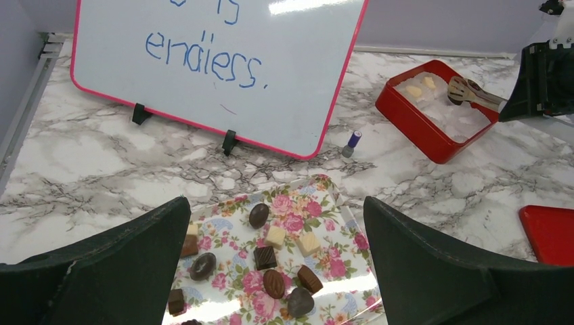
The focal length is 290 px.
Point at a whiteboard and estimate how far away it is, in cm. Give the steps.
Pixel: (228, 64)
Edges: (72, 79), (341, 79)
Size in the image = 341 - 72 = 269 px
Actual size ≈ 42.9 cm
Depth = focal length · actual size / size in the image = 290 · 42.9 / 269 = 46.2 cm
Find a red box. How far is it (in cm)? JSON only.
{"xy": [439, 147], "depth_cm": 51.8}
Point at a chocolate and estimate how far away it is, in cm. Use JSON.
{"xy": [202, 269], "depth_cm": 35.2}
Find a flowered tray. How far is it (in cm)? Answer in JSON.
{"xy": [228, 299], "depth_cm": 35.4}
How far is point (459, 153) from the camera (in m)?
0.568
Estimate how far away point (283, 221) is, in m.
0.424
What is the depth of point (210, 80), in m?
0.447
